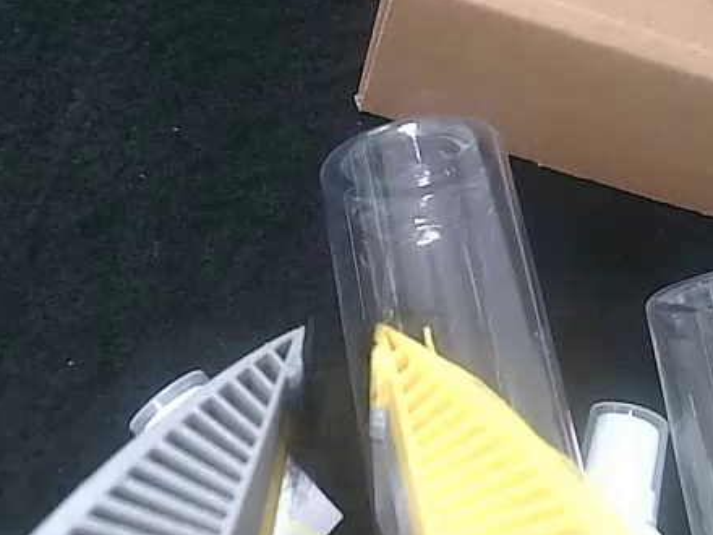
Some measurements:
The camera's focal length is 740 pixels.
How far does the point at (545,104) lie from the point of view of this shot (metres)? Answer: 0.164
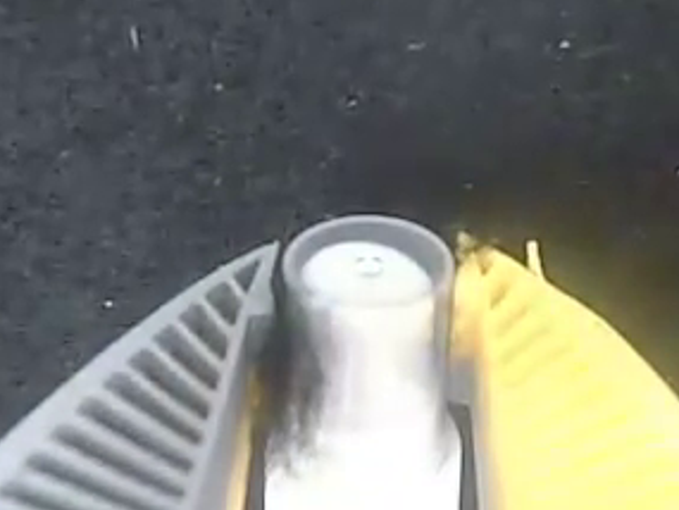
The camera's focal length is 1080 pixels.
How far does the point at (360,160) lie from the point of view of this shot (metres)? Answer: 0.135
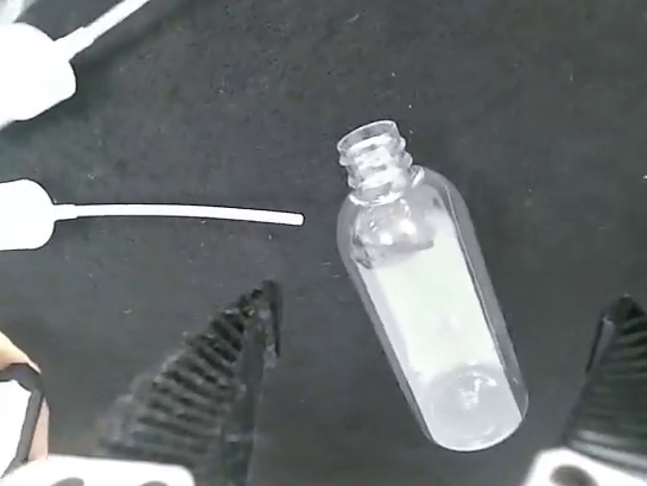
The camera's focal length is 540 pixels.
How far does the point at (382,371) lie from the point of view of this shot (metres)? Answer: 0.221
